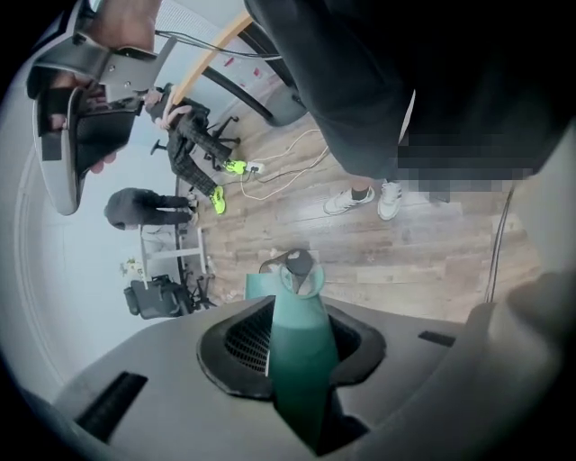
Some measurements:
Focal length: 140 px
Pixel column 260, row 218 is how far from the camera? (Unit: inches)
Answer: Approx. 41.9 in
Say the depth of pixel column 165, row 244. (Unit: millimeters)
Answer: Approx. 1943 mm
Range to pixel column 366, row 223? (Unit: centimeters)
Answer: Approx. 68.3 cm
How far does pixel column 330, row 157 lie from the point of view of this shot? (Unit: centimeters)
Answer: Approx. 77.2 cm
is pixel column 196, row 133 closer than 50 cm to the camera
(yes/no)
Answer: No
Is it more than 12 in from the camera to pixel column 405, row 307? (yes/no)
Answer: Yes
